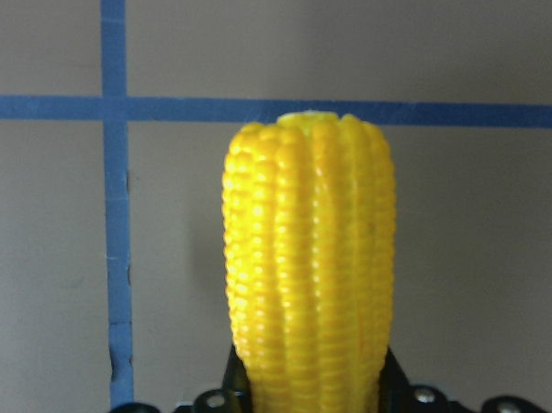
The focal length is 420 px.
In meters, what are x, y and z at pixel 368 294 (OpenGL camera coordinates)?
(0.027, -0.026, -0.123)

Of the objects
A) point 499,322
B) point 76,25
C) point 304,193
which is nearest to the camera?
point 304,193

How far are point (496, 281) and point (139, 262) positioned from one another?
0.155 m

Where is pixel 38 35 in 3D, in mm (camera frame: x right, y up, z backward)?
(-95, 68, -167)

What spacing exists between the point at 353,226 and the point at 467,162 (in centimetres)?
8.8

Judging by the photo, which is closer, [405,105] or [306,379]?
[306,379]

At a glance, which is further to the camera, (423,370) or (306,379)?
(423,370)

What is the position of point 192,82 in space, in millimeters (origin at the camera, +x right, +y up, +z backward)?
(-34, 51, -171)

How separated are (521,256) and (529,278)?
0.011 metres

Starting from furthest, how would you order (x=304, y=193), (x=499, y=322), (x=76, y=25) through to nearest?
1. (x=499, y=322)
2. (x=76, y=25)
3. (x=304, y=193)

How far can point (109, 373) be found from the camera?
0.606 feet

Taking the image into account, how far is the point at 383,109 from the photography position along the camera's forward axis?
0.572 ft

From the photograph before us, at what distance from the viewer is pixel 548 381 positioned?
191 mm

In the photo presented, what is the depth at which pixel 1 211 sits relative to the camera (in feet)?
0.574

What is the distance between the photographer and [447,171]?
0.178m

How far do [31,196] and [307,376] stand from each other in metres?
0.134

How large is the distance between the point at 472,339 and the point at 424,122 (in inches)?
3.89

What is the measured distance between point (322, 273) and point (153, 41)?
117 mm

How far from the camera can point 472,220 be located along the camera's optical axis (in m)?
0.181

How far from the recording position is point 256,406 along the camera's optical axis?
129mm

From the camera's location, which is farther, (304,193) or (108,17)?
(108,17)

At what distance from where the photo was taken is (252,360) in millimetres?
127

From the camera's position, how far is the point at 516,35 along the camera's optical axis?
17.2cm
